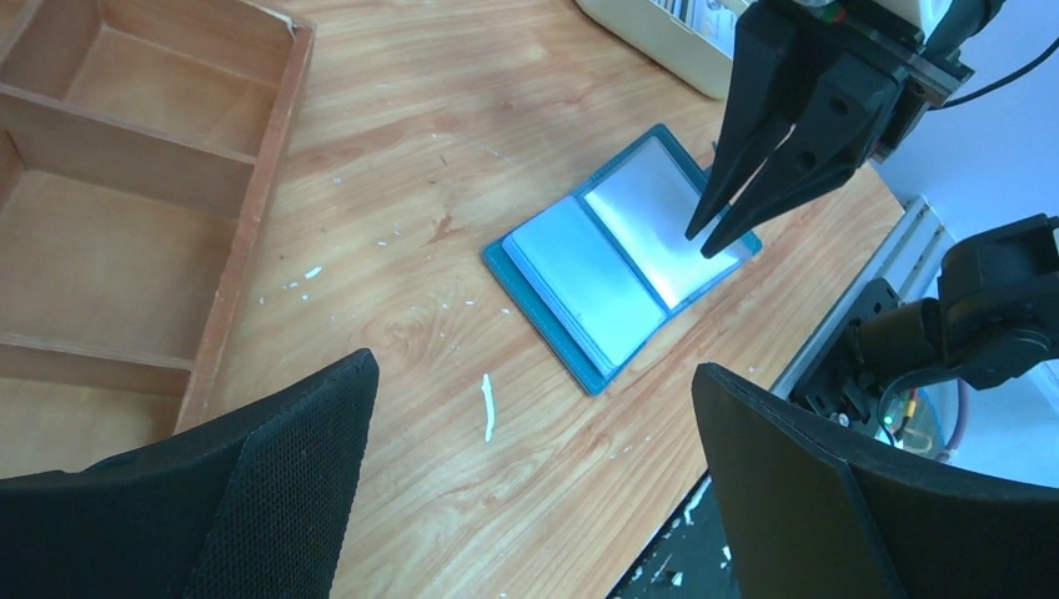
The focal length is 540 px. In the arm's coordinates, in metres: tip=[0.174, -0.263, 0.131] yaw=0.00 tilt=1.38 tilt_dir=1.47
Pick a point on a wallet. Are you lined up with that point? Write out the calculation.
Wallet: at (601, 271)
Spot straight below the gripper: (415, 454)
Offset right in the image ~ 0.092 m
Offset up in the image ~ 0.114 m
Image right, in the arm's axes = (cos(yaw), sin(yaw)) = (cos(0.00), sin(0.00)) = (1.000, 0.000)
Image up, in the arm's axes = (-sin(yaw), cos(yaw)) = (0.000, 1.000)
Move = offset right * image right + offset up * image up = 0.092 * (1.000, 0.000) + 0.114 * (0.000, 1.000) = (0.092, 0.114) m
New position = tip + move = (0.174, -0.263) + (0.092, 0.114) = (0.266, -0.149) m
Distance to move = sqrt(0.092**2 + 0.114**2) = 0.146 m
Lined up (within 0.02 m)? 0.146 >= 0.02, so no
